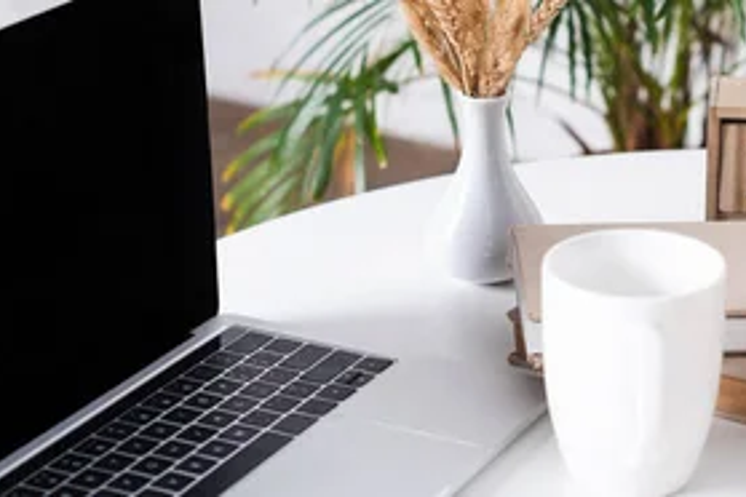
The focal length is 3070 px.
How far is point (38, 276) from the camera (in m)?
1.38
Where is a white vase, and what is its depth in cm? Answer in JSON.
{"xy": [479, 199], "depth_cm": 160.1}
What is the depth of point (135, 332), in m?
1.46
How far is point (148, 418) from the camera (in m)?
1.41
